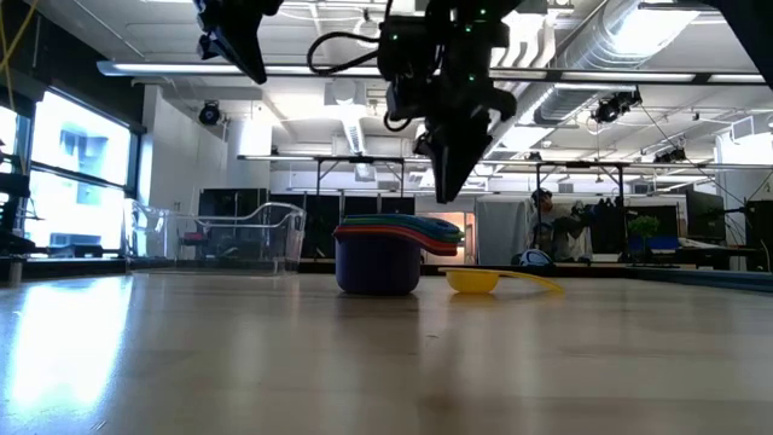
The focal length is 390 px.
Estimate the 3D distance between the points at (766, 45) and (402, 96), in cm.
36.7
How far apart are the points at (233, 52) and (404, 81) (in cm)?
23.0
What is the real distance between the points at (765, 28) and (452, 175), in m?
0.34
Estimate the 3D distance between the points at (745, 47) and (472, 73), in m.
0.29
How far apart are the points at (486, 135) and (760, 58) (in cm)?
29.4
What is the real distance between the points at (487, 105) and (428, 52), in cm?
14.0
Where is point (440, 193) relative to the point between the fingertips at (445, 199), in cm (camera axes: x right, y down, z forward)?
-0.4, -0.7, 0.9
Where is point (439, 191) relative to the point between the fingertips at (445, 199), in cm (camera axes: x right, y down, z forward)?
-0.6, -1.0, 0.9
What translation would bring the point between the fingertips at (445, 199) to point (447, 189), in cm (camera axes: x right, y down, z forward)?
0.1, -1.1, -1.4
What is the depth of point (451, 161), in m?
0.42
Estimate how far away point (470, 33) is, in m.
0.44
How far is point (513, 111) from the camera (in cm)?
36.7
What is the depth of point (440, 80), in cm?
43.6
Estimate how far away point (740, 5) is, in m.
0.40
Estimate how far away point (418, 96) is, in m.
0.42
